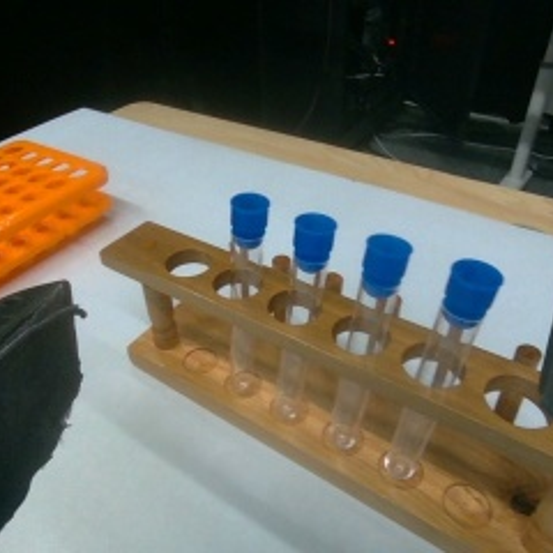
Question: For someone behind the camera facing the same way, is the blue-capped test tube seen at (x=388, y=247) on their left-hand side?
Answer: No.

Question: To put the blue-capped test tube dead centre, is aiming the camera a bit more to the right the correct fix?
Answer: Yes.

